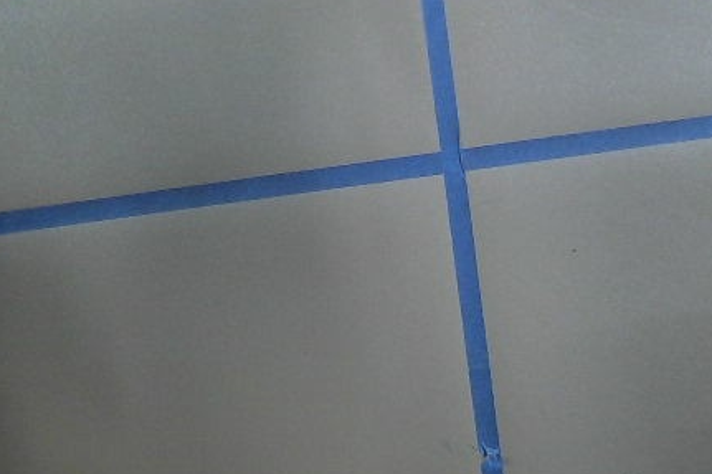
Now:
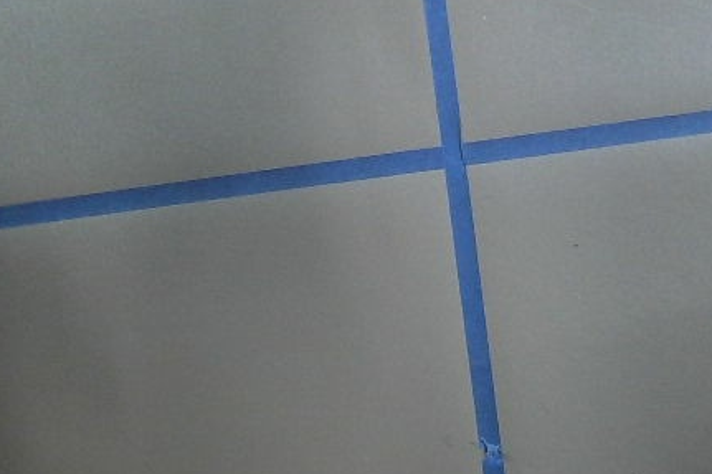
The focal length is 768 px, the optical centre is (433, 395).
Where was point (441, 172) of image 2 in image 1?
[440, 177]
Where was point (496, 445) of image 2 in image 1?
[495, 448]
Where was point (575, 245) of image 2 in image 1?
[574, 250]
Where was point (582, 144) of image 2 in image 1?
[580, 149]
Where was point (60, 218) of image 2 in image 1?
[60, 224]
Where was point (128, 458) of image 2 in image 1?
[128, 463]
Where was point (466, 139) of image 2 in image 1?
[465, 145]
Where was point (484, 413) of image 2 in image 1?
[483, 418]
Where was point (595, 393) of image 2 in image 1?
[594, 398]
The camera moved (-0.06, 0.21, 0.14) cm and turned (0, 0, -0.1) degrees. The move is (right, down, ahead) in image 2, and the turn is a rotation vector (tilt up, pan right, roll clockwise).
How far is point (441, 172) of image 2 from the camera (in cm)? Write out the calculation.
Match in image 1: (440, 177)
Lens distortion: small
Without the rotation = (440, 177) rotated by (0, 0, 0.1) degrees = (440, 177)
Disparity in y = 177 − 172 = 5 px, too small to triangulate
Estimated depth ≈ 34.6 cm
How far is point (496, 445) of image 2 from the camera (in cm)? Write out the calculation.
Match in image 1: (495, 448)
Lens distortion: small
Without the rotation = (495, 448) rotated by (0, 0, 0.1) degrees = (495, 448)
Disparity in y = 448 − 445 = 3 px, too small to triangulate
Estimated depth ≈ 35.3 cm
